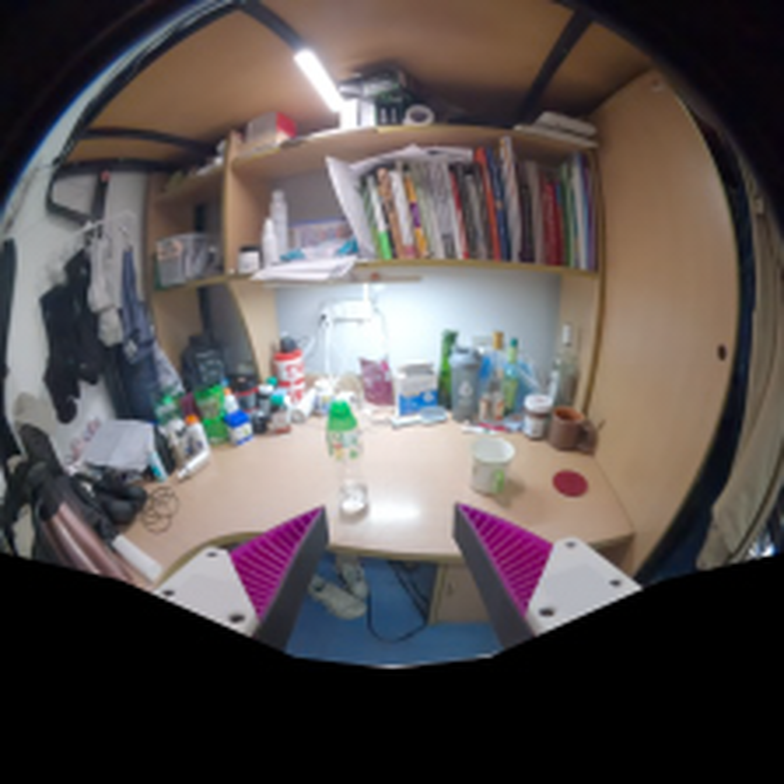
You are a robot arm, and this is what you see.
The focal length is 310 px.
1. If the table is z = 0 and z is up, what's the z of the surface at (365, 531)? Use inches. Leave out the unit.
0.0
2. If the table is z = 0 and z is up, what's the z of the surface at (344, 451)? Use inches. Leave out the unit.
5.9
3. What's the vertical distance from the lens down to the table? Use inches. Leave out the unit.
17.9
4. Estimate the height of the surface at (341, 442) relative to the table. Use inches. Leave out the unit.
6.6
